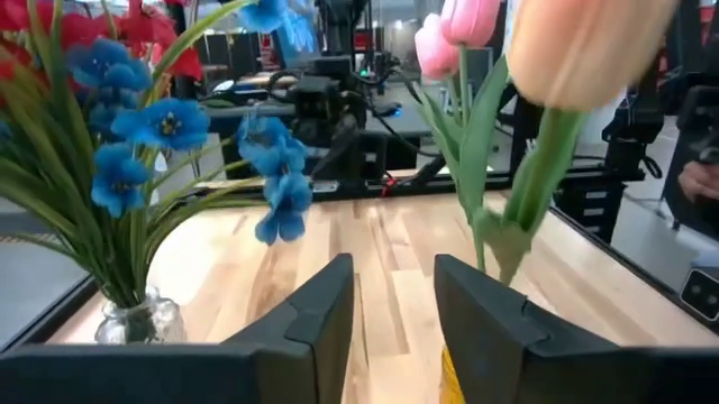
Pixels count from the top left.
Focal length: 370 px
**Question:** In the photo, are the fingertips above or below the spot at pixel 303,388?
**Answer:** In the photo, the fingertips are above the spot at pixel 303,388.

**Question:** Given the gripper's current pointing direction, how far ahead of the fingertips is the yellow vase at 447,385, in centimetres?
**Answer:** Close to 10.5 centimetres.

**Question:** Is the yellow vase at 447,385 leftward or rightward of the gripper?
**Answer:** Pretty sure it's right.

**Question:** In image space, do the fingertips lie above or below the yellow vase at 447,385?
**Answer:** In the photo, the fingertips are above the yellow vase at 447,385.

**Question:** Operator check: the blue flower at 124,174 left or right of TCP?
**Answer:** From what I can see, left.

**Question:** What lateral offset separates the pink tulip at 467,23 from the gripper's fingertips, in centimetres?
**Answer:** I'd say 5.2 centimetres to the right.

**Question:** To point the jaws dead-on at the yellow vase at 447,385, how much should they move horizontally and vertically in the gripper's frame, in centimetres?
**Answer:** Go 5.1 centimetres to the right and 15.6 centimetres down.

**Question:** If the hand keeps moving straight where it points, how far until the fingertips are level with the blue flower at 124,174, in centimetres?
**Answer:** Around 6.5 centimetres to go.

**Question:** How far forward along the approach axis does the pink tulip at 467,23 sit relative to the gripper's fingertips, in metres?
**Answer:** Looks like 0.145 metres.

